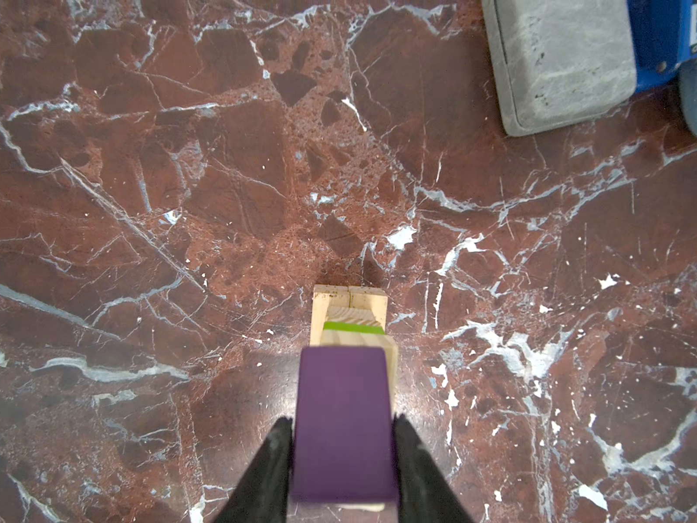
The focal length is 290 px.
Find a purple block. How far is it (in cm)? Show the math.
Position in the image: (345, 451)
Edges: (295, 424), (391, 424)
Span in the image = 391 - 295 = 96 px
True span ≈ 2.8 cm
Distance from the camera = focal length * true span / span in the image = 290 * 2.8 / 96 = 8.5 cm
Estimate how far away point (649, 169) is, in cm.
21.4
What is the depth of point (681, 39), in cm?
17.6
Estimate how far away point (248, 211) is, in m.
0.22
